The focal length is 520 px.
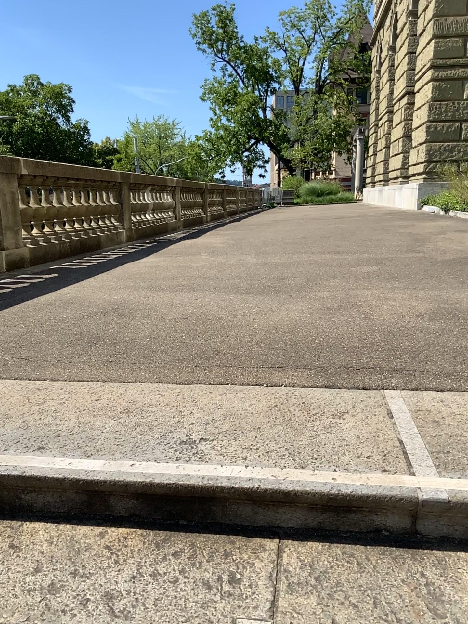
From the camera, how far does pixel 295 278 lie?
4.13m

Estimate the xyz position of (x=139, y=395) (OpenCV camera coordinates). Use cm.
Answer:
(-33, 31, 181)

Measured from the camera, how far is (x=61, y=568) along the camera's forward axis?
119 centimetres

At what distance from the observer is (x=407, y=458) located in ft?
4.41

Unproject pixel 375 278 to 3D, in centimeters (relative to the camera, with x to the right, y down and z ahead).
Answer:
(108, -21, 393)

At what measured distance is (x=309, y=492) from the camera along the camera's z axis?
1.25 meters

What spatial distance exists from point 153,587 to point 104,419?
60 centimetres

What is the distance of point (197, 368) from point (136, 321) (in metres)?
0.93

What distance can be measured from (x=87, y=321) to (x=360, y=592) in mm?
2134

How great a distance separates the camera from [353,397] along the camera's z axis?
175cm

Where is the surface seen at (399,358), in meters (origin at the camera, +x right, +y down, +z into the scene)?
(0.68, 0.22, 2.12)

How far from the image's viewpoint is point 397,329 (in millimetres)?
2561

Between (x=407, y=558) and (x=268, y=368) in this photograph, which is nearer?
(x=407, y=558)

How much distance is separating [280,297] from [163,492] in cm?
222

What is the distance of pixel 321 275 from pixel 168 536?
3124mm

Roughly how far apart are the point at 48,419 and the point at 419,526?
43.5 inches

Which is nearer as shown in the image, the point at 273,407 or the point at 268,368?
the point at 273,407

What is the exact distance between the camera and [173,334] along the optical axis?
2.57 meters

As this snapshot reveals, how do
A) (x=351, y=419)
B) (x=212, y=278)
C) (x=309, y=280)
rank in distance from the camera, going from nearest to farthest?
(x=351, y=419) < (x=309, y=280) < (x=212, y=278)

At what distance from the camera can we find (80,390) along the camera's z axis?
73.1 inches

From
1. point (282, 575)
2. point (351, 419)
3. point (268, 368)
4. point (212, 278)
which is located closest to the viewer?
point (282, 575)

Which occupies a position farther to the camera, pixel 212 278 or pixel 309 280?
pixel 212 278

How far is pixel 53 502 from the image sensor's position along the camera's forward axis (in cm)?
139
